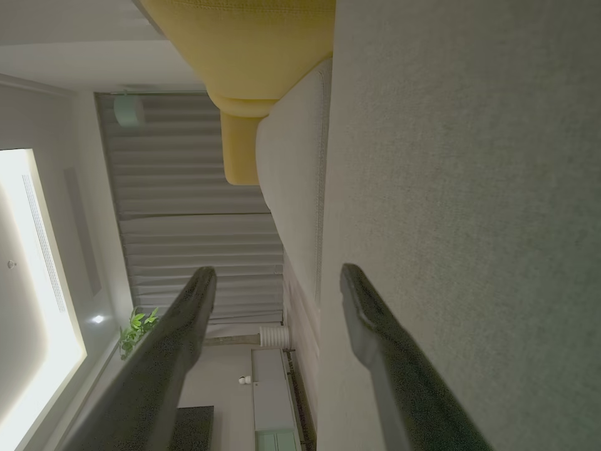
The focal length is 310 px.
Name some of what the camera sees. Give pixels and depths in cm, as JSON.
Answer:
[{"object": "seat", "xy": [499, 220], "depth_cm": 14.2}]

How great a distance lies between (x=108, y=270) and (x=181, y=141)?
192.8cm

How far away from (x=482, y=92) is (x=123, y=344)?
4011 mm

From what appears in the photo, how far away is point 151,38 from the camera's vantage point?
1609 millimetres

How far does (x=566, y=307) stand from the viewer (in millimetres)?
114

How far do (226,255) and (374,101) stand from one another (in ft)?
13.147

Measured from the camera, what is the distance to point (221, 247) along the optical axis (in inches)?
159.50

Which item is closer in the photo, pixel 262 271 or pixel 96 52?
pixel 96 52

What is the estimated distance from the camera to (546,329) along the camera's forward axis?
0.120 metres

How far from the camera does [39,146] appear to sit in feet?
9.078

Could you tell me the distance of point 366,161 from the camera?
0.892 feet

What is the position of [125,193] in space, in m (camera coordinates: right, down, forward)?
(-2.179, -0.407, 3.696)

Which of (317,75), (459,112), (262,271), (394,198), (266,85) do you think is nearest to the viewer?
(459,112)

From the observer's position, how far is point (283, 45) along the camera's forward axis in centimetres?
61.1

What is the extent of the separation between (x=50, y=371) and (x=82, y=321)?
30.63 inches

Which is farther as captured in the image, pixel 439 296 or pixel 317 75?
pixel 317 75

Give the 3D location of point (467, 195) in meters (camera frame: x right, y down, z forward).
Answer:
(0.082, -0.014, 0.159)

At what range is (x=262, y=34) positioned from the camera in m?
0.562
